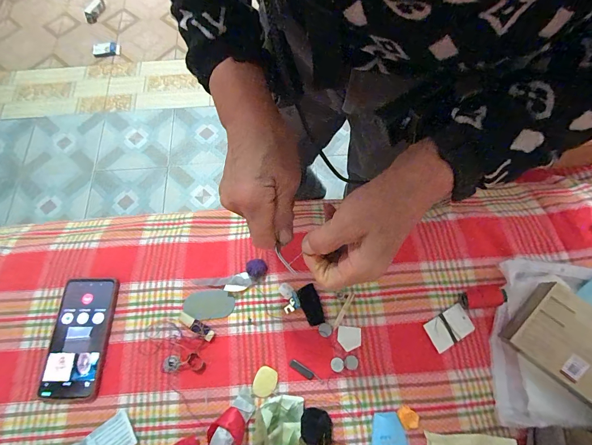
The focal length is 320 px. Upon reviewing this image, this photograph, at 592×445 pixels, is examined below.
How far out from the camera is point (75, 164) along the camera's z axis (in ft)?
4.49

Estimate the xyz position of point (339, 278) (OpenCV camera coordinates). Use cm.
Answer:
(3.7, 4.8, 27.1)

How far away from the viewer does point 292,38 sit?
0.31 m

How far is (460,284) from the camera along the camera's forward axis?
0.48 metres

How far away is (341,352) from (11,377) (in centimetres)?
45.7

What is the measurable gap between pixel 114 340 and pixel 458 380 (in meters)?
0.48

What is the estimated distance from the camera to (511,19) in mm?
198

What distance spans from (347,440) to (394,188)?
1.133 feet

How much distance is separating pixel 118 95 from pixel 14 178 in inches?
22.11

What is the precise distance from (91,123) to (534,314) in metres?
1.69

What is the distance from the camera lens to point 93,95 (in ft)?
4.93

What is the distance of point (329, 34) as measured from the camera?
0.31 meters

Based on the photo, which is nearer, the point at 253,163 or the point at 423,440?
the point at 253,163

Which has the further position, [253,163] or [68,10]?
[68,10]

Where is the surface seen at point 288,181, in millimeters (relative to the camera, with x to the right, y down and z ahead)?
(-6, -36, 279)

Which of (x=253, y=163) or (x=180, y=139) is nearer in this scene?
(x=253, y=163)

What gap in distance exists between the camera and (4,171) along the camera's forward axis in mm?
1343

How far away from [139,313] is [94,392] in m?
0.11

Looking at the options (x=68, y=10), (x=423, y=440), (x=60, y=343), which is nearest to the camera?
(x=423, y=440)

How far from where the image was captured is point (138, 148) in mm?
1357

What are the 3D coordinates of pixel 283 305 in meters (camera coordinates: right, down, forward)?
(-0.019, 0.122, 0.469)

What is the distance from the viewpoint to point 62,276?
0.50 meters

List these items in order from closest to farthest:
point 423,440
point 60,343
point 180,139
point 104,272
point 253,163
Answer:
point 253,163
point 423,440
point 60,343
point 104,272
point 180,139
